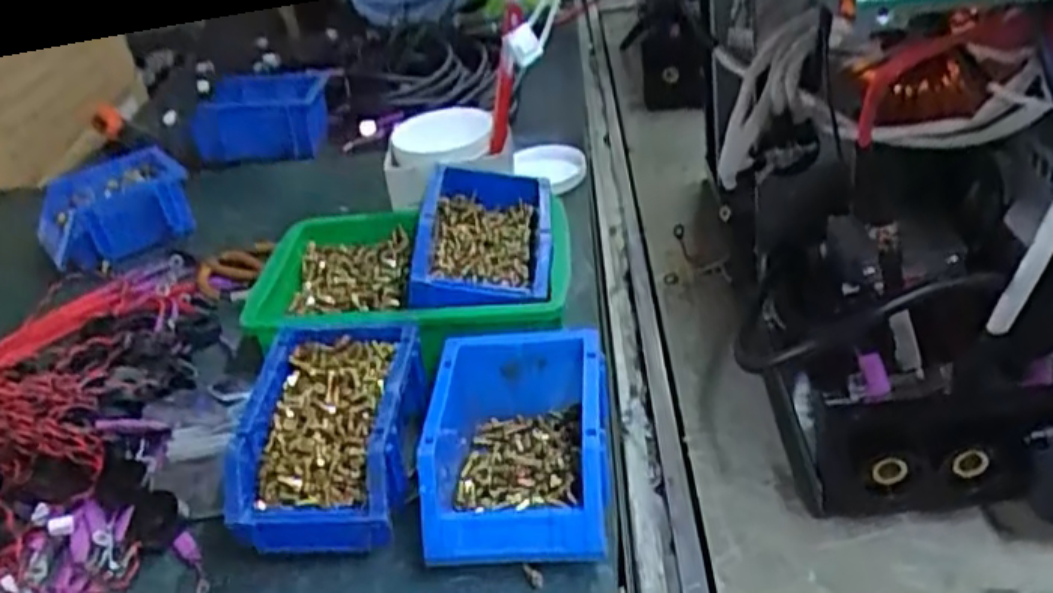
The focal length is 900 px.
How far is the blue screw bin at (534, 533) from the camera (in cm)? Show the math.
Edges: (512, 332), (512, 563)
True span ≈ 15.0 cm
Apparent span = 563 - 332 = 231 px
Depth = focal length · true span / apparent span = 900 · 15.0 / 231 = 58.4 cm
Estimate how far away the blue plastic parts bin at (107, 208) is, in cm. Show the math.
Edges: (37, 235), (185, 182)
True span ≈ 16.6 cm
Apparent span = √((185 - 37)² + (235 - 182)²) = 157 px
Depth = focal length · true span / apparent span = 900 · 16.6 / 157 = 95.2 cm
